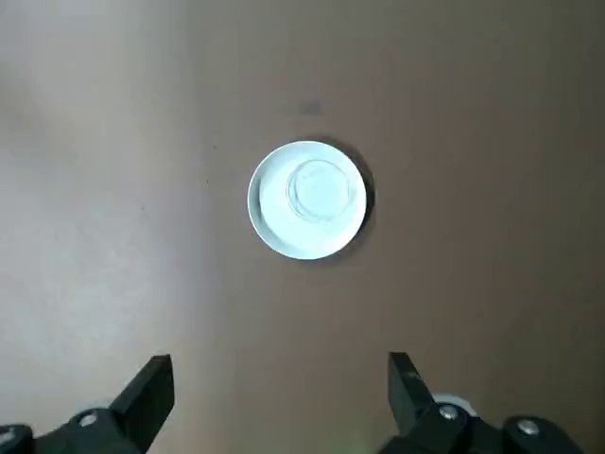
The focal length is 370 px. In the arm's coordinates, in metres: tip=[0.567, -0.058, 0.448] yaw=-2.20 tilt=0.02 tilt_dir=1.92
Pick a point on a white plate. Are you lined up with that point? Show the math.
White plate: pixel (307, 189)
Where the gripper would land: (302, 226)
Error right in the image ≈ 0.009 m
Error up in the image ≈ 0.059 m
Image right, in the arm's axes = (cos(yaw), sin(yaw)) = (cos(-2.20), sin(-2.20)) = (-0.589, -0.808)
Image up, in the arm's axes = (-sin(yaw), cos(yaw)) = (0.808, -0.589)
Move = error right · image right + error up · image up = 0.009 · (-0.589, -0.808) + 0.059 · (0.808, -0.589) = (0.042, -0.042) m
Target = tip + move = (0.567, -0.058) + (0.042, -0.042) = (0.609, -0.100) m
Distance to move = √(0.042² + (-0.042)²) = 0.059 m
Lined up (within 0.02 m)? 0.059 ≥ 0.02, so no
